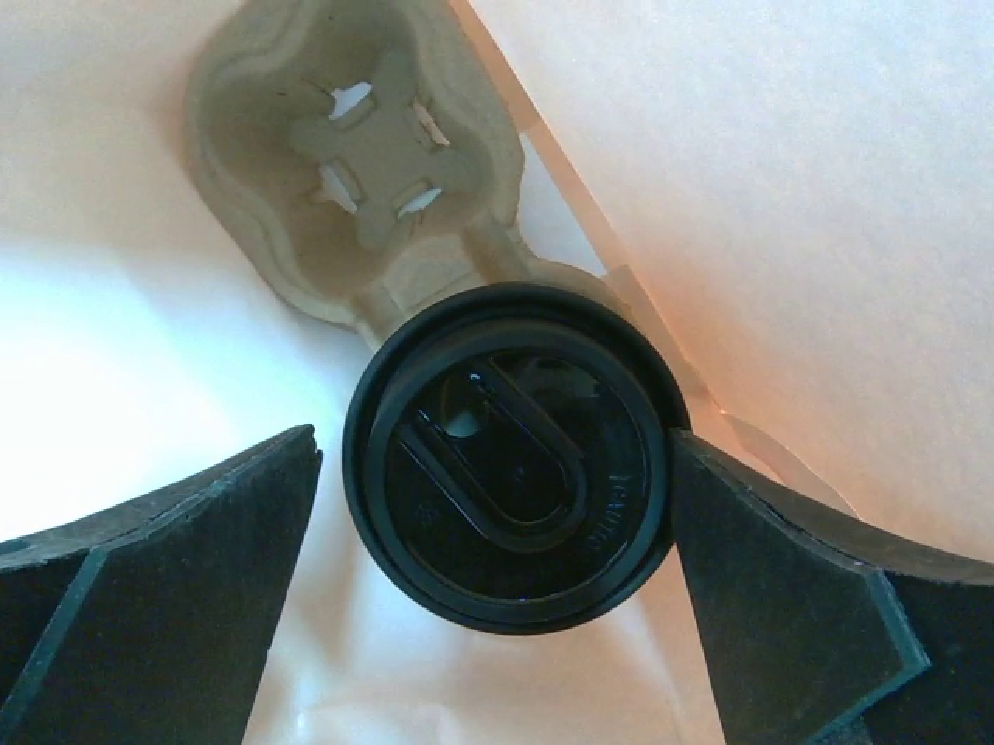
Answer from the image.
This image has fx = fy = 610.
State the lateral offset of the takeout coffee at column 513, row 455 with respect to the gripper tips. Report lengths in centimeters. Positive means right. Answer: +0.6
